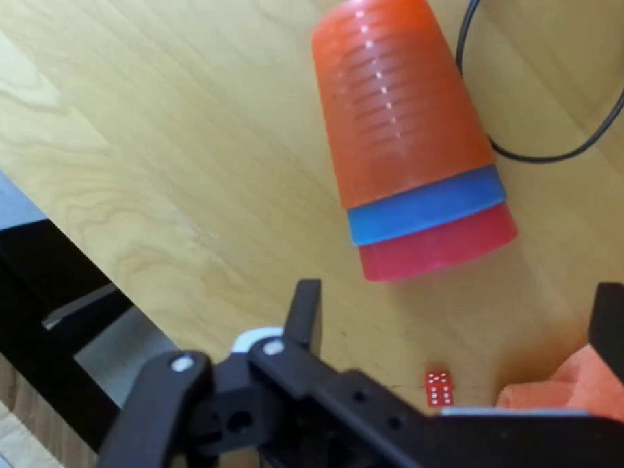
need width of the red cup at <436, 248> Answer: Just about 1.7 cm.
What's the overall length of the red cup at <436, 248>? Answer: It measures roughly 7.0 cm.
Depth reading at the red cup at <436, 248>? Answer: That's 20.5 cm.
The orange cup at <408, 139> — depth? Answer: Approximately 20.5 cm.
